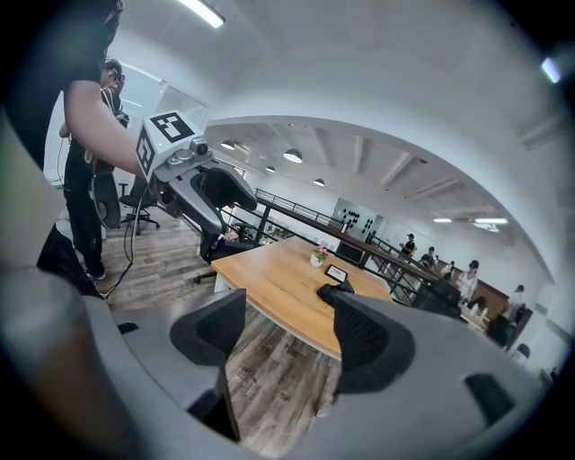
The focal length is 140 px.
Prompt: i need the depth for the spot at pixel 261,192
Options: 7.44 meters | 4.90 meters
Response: 7.44 meters

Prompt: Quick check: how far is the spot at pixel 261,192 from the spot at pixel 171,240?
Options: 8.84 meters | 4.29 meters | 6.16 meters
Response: 6.16 meters

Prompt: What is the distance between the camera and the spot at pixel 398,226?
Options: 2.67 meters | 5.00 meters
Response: 5.00 meters

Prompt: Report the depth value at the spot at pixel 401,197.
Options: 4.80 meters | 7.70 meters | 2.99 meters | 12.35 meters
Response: 4.80 meters

